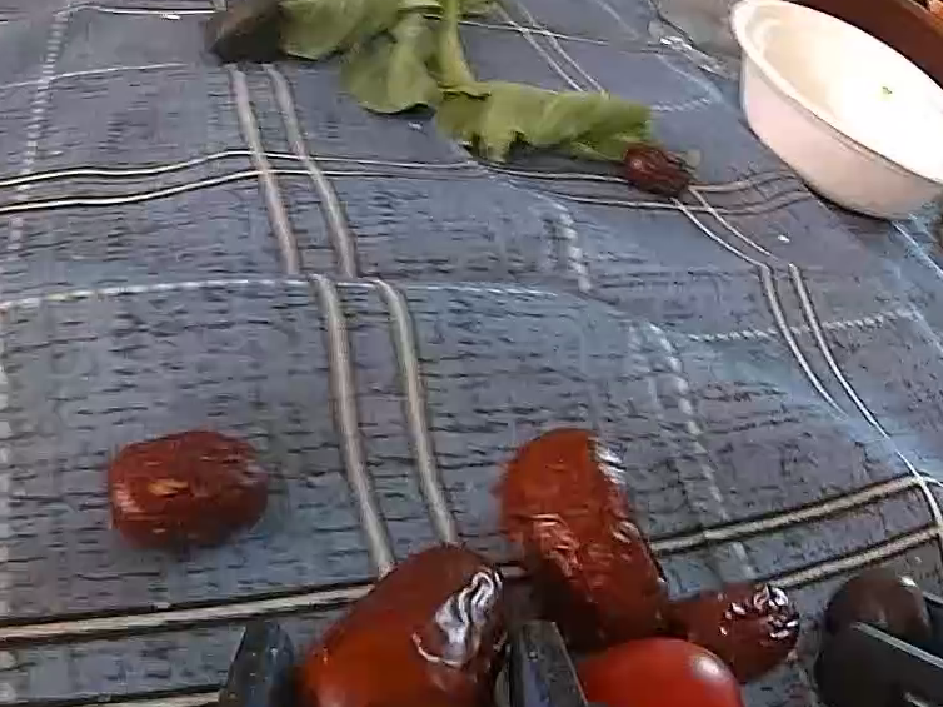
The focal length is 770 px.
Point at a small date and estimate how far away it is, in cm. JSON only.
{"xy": [741, 616], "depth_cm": 13.5}
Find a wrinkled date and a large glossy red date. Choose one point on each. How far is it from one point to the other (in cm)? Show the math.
Wrinkled date: at (578, 534), depth ≈ 13.2 cm
Large glossy red date: at (403, 691), depth ≈ 10.1 cm
Gap in the image plane ≈ 3.5 cm
Depth gap = 13.2 − 10.1 = 3.1 cm
Total distance = √(gap in the image plane² + depth gap²) = √(3.5² + 3.1²) = 4.7 cm
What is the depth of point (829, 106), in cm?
34.2
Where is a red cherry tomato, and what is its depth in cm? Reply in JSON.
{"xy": [665, 703], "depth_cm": 11.1}
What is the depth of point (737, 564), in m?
0.163
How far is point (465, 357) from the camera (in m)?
0.167
